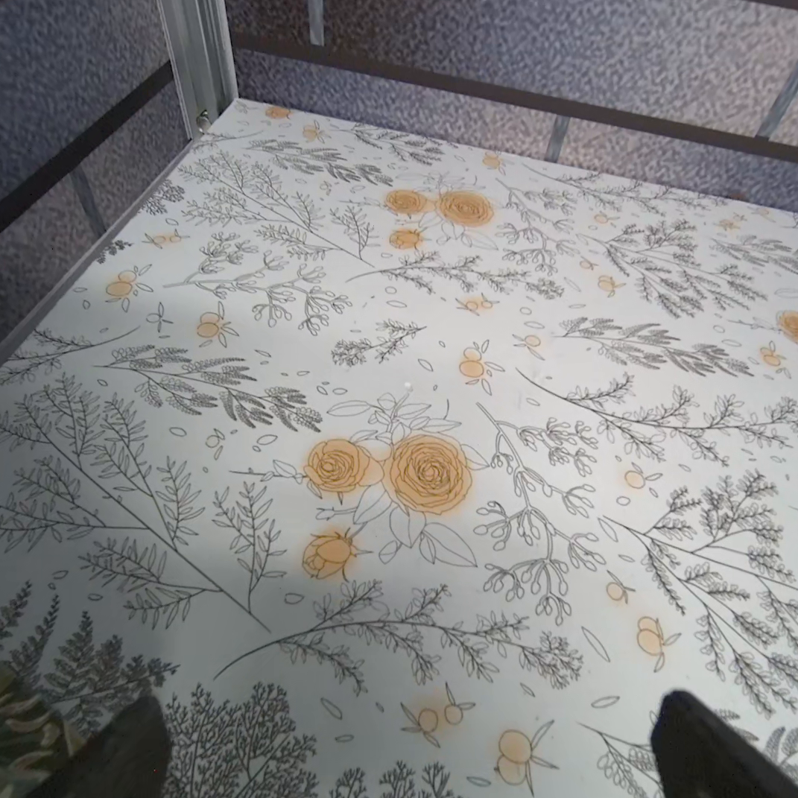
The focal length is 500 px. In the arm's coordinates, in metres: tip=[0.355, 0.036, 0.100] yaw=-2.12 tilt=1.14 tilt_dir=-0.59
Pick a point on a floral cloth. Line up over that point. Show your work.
Floral cloth: at (451, 448)
Spot straight below the gripper: (380, 775)
Error right in the image ~ 0.029 m
Error up in the image ~ 0.122 m
Image right, in the arm's axes = (cos(yaw), sin(yaw)) = (cos(-2.12), sin(-2.12)) = (-0.522, -0.853)
Image up, in the arm's axes = (-sin(yaw), cos(yaw)) = (0.853, -0.522)
Move = error right * image right + error up * image up = 0.029 * (-0.522, -0.853) + 0.122 * (0.853, -0.522) = (0.089, -0.088) m
Target = tip + move = (0.355, 0.036) + (0.089, -0.088) = (0.444, -0.052) m
Length of the move = sqrt(0.089**2 + (-0.088)**2) = 0.125 m
Lined up before the move (within 0.02 m)? 0.125 >= 0.02, so no
